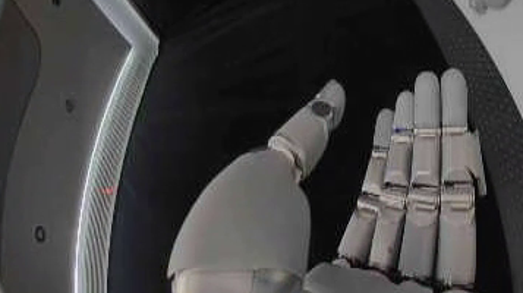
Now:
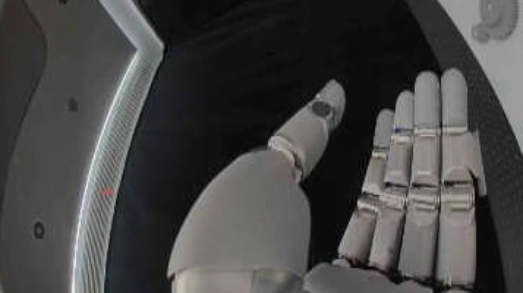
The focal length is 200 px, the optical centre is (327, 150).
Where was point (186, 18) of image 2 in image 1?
[181, 11]
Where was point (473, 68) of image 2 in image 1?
[472, 41]
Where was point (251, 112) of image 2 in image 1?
[248, 100]
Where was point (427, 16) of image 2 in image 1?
out of view
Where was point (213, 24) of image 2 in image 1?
[208, 16]
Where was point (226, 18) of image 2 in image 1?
[221, 9]
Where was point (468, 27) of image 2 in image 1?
out of view
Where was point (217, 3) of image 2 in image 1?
out of view
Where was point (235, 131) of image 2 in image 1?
[232, 120]
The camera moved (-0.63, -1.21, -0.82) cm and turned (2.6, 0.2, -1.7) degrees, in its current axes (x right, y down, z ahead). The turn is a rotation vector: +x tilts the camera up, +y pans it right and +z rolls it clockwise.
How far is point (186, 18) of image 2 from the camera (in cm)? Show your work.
Match in image 1: (181, 11)
Lens distortion: too large to triangulate
Estimated depth ≈ 118.0 cm
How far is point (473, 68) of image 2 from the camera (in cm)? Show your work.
Match in image 1: (472, 41)
Lens distortion: too large to triangulate
Estimated depth ≈ 24.3 cm
